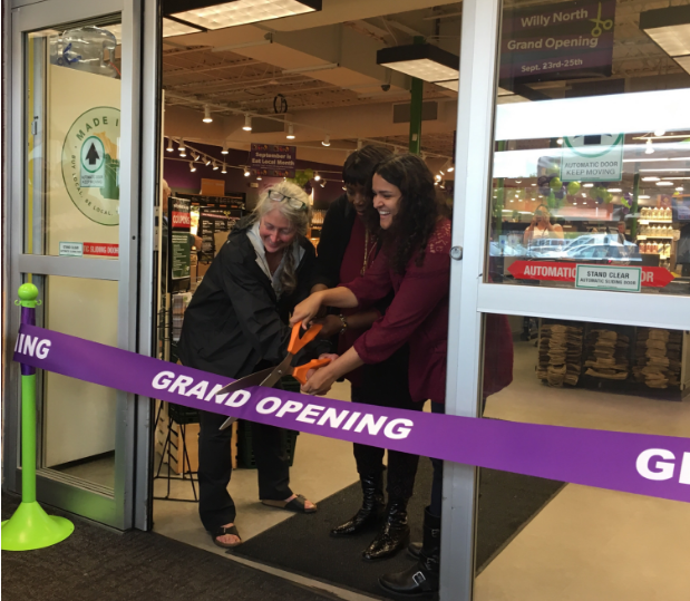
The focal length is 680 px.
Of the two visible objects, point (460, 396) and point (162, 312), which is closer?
point (460, 396)

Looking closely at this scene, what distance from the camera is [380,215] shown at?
9.23 feet

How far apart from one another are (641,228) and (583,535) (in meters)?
1.36

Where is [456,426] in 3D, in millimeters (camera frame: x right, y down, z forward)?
(350, 396, 2139)

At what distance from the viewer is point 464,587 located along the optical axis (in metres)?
2.32

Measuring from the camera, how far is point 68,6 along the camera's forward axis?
10.5 ft

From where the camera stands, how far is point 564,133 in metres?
2.09

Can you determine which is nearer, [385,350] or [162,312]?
[385,350]

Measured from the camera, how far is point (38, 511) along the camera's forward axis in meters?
3.11

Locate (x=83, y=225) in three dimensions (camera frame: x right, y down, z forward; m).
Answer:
(-1.30, -0.37, 3.37)

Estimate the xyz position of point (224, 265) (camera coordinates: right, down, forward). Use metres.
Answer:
(-0.53, -0.15, 2.98)

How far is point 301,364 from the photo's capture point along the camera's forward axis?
3.04 metres

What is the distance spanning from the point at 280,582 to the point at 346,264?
142 centimetres

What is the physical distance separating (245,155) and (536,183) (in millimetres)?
16196

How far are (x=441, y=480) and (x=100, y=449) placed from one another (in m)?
1.79

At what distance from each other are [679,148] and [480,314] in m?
0.75

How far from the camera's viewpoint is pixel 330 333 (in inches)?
119

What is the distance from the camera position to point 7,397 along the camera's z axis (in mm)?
3666

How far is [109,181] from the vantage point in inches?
128

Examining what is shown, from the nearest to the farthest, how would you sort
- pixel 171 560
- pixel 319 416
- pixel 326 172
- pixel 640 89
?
pixel 640 89, pixel 319 416, pixel 171 560, pixel 326 172

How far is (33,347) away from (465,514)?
211 cm

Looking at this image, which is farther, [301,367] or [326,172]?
[326,172]

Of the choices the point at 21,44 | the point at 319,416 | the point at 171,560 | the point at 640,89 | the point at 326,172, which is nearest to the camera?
the point at 640,89
